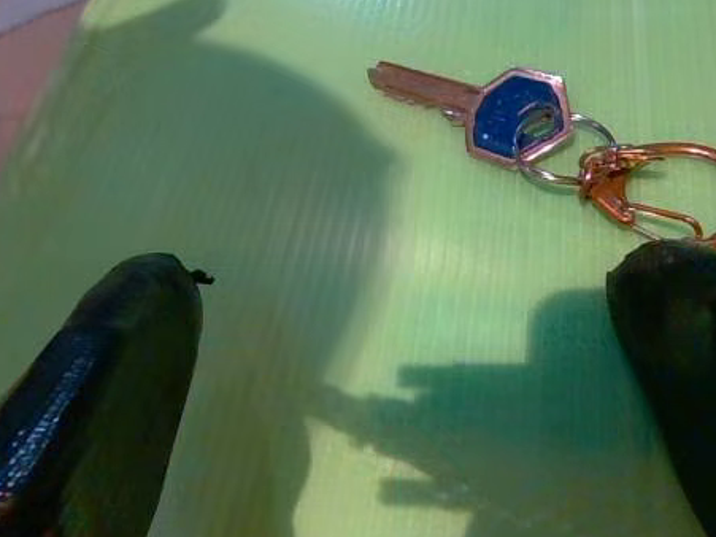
Looking through the camera, the blue-headed key at (515, 112) is about 124 millimeters away.
The camera sees the spot at (196, 26) at a depth of 177 millimeters.
The blue-headed key at (515, 112) and the spot at (692, 336) sit about 62 millimeters from each other.
Of the pair the spot at (442, 10) and the spot at (565, 62), the one farther out is the spot at (442, 10).
From the lens, the spot at (692, 336) is about 77 millimeters away.
Relative to the camera, the spot at (156, 80) sits at a depth of 169 millimeters.
Given the spot at (570, 40) and the spot at (102, 455), the farther one from the lens is the spot at (570, 40).
